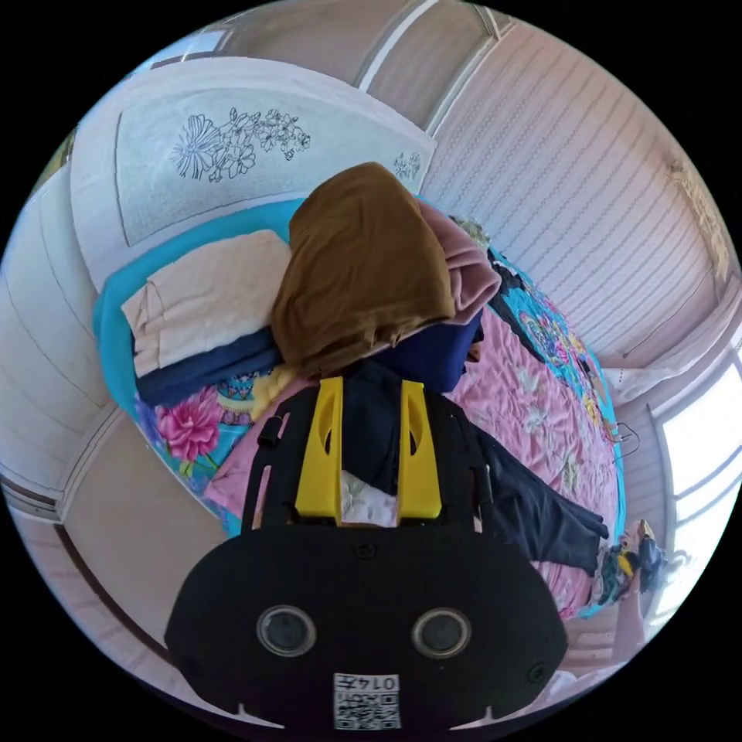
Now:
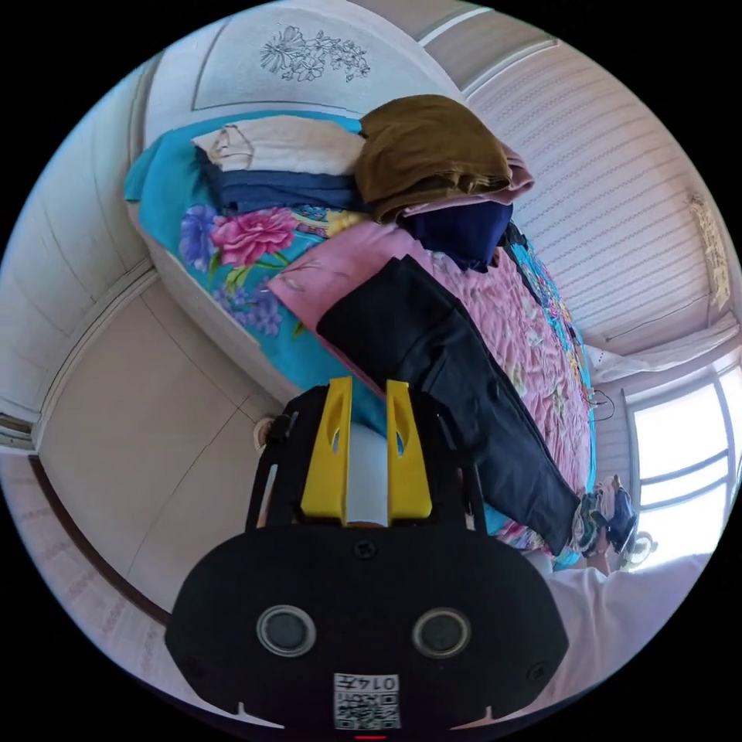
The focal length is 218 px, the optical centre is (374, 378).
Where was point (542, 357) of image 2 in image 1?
[548, 434]
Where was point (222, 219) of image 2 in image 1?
[161, 409]
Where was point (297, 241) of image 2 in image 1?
[222, 438]
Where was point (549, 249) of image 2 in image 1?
[548, 277]
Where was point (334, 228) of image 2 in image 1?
[260, 406]
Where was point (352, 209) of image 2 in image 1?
[280, 366]
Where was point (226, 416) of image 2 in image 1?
hidden
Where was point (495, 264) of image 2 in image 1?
[475, 360]
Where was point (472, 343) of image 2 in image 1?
hidden
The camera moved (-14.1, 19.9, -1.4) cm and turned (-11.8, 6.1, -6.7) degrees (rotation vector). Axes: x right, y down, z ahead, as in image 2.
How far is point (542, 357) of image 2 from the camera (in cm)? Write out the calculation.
In image 1: (548, 434)
Lens distortion: too large to triangulate
Depth by eye ~ 66.9 cm
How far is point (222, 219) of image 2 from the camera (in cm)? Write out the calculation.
In image 1: (161, 409)
Lens distortion: too large to triangulate
Depth by eye ~ 22.4 cm
